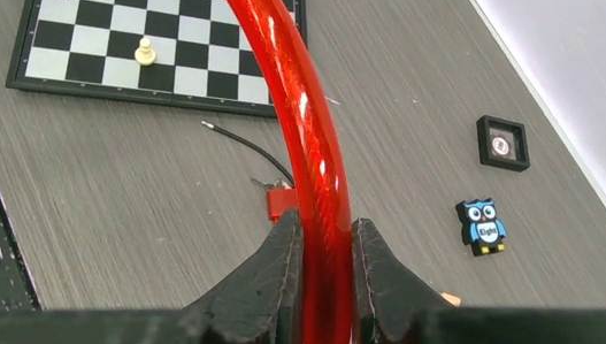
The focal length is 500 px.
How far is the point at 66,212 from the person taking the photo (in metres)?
0.499

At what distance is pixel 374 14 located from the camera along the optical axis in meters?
0.717

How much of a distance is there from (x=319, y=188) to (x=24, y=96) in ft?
1.670

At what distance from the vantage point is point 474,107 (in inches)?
27.68

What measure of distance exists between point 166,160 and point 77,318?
1.730 ft

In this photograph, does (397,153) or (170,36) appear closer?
(170,36)

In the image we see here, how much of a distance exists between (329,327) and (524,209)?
61.4 cm

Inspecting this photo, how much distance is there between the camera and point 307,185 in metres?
0.120

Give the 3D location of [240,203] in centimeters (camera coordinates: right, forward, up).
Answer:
(-6.6, 55.1, -3.4)

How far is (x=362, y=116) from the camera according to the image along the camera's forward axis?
641 mm

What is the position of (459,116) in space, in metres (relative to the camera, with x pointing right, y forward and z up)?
(0.223, 0.689, 0.078)

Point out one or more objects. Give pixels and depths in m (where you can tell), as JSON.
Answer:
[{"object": "pale pawn", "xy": [146, 51], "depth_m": 0.555}, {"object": "red cable", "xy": [293, 71]}]

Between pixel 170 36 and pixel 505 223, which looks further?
pixel 505 223

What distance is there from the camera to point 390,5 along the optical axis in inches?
28.88

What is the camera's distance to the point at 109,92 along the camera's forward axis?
0.537 m

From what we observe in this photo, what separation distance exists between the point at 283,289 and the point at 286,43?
0.059m

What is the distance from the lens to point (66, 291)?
473 millimetres

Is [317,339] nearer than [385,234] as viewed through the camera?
Yes
